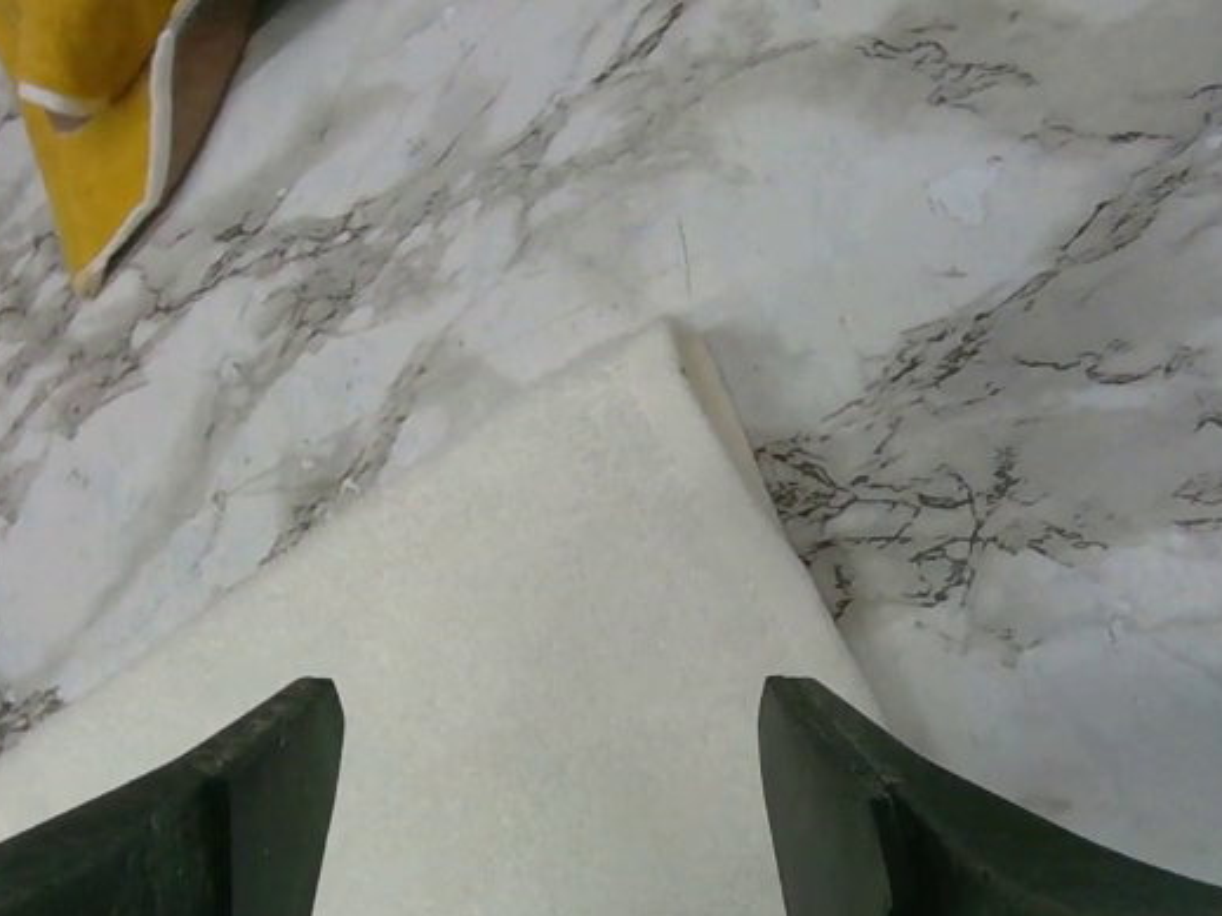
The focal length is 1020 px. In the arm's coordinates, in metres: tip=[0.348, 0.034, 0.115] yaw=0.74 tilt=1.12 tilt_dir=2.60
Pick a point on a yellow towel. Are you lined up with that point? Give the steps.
Yellow towel: pixel (123, 64)
Going straight down, the gripper lands at: (792, 708)
Offset right in the image ≈ -0.228 m
Offset up in the image ≈ 0.232 m
Image right, in the arm's axes = (cos(yaw), sin(yaw)) = (cos(0.74), sin(0.74)) = (0.738, 0.674)
Image up, in the arm's axes = (-sin(yaw), cos(yaw)) = (-0.674, 0.738)
Move = offset right * image right + offset up * image up = -0.228 * (0.738, 0.674) + 0.232 * (-0.674, 0.738) = (-0.325, 0.018) m
New position = tip + move = (0.348, 0.034) + (-0.325, 0.018) = (0.023, 0.052) m
Distance to move = sqrt((-0.325)^2 + 0.018^2) = 0.325 m
Lined up (within 0.02 m)? 0.325 >= 0.02, so no
